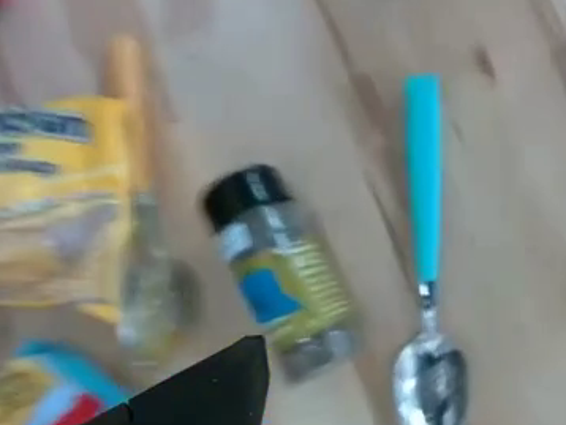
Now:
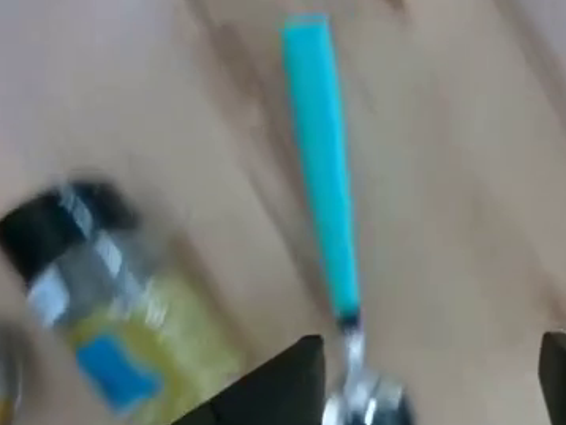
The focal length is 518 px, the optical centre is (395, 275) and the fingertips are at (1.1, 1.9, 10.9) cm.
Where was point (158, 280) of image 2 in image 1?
[302, 240]
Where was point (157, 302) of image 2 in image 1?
[299, 254]
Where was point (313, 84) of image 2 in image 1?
[424, 121]
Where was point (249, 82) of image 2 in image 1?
[376, 117]
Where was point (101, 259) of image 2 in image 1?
[268, 220]
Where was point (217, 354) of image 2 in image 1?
[334, 297]
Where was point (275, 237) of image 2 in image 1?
[381, 225]
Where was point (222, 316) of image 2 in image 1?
[337, 274]
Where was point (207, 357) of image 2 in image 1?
[328, 298]
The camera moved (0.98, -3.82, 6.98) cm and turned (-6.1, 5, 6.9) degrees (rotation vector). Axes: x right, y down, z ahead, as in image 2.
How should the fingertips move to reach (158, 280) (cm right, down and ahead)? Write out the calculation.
In image 1: (302, 240)
Lens distortion: small
Without the rotation = (302, 240) rotated by (6.1, -5, -6.9) degrees = (246, 197)
Parallax in x = 246 - 158 = 88 px
Pixels from centre = 246 - 395 = -149 px
Depth = (focal length * move right - pixels from centre * move ahead) / parallax = (518 * 0.98 - (-149) * 6.98) / 88 = (507.64 - (-1040.02)) / 88 = 1547.66 / 88 = 17.6 cm
Right of the camera = (x - centre x) * depth / focal length = (158 - 395) * 17.6 / 518 = -8.1 cm
Down from the camera = (y - centre y) * depth / focal length = (280 - 275) * 17.6 / 518 = 0.2 cm
Offset = (right, down, depth) - fingertips = (-8.1, 0.2, 17.6) - (1.1, 1.9, 10.9) = (-9.2, -1.7, 6.7) cm
Would closing now pinch that exact spot? no
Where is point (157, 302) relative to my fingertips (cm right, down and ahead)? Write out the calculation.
In image 1: (299, 254)
Lens distortion: small
Without the rotation = (299, 254) rotated by (6.1, -5, -6.9) degrees = (245, 212)
Parallax in y = 212 - 302 = -90 px
Pixels from centre = 212 - 275 = -63 px
Depth = (focal length * move down - pixels from centre * move ahead) / parallax = (518 * (-3.82) - (-63) * 6.98) / (-90) = (-1978.76 - (-439.74)) / (-90) = -1539.02 / (-90) = 17.1 cm
Right of the camera = (x - centre x) * depth / focal length = (157 - 395) * 17.1 / 518 = -7.9 cm
Down from the camera = (y - centre y) * depth / focal length = (302 - 275) * 17.1 / 518 = 0.9 cm
Offset = (right, down, depth) - fingertips = (-7.9, 0.9, 17.1) - (1.1, 1.9, 10.9) = (-9.0, -1.0, 6.2) cm
Would closing now pinch that exact spot? no
